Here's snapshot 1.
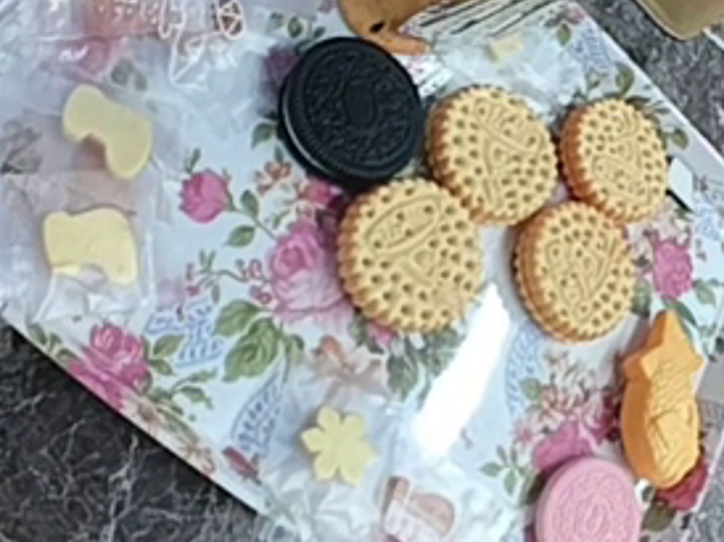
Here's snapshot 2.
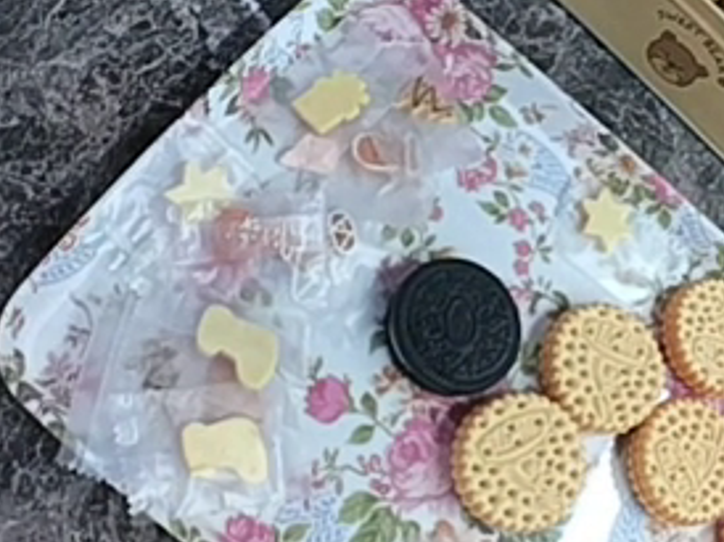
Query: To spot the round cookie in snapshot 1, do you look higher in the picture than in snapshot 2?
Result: Yes
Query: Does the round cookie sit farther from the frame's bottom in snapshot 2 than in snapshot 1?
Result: No
